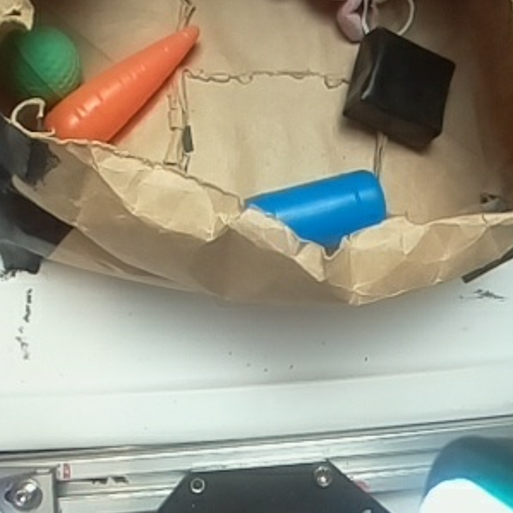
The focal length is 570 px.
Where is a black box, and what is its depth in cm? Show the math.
Position in the image: (397, 95)
Edge pixels: (353, 67), (443, 109)
Apparent size = √((443 − 353)² + (109 − 67)²) = 99 px
Actual size ≈ 4.9 cm
Depth = focal length × actual size ÷ apparent size = 570 × 4.9 ÷ 99 = 28.2 cm
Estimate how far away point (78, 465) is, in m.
0.291
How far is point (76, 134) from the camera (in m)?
0.278
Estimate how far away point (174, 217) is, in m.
0.176
